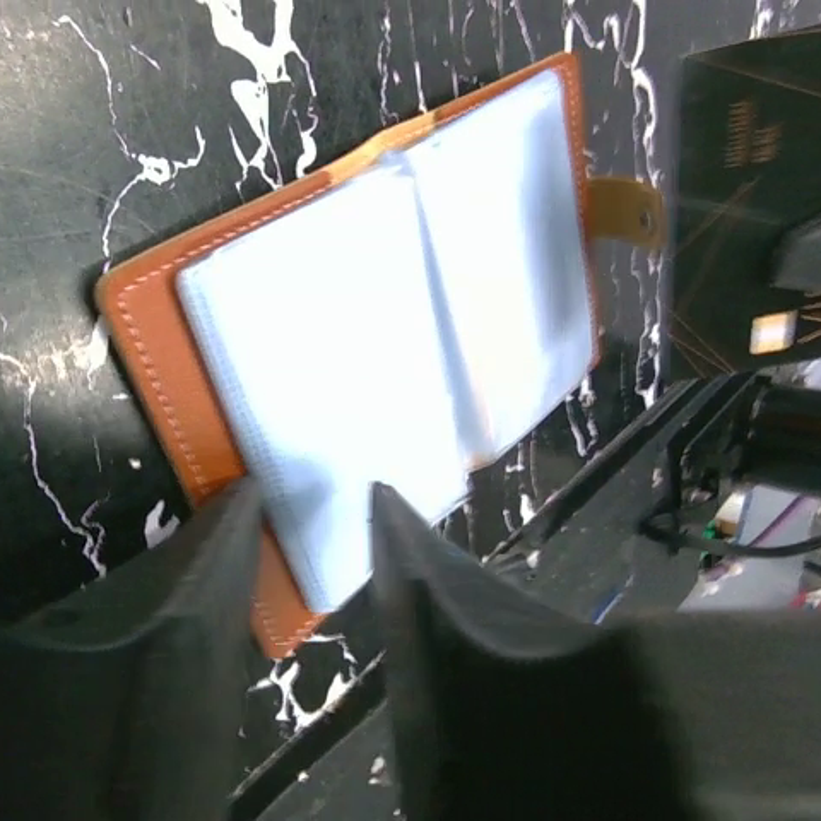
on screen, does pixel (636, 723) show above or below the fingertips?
Below.
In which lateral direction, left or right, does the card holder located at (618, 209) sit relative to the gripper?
Right.
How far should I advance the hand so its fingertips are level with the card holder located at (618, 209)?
9.7 cm.
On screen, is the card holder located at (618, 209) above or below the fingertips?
Above.
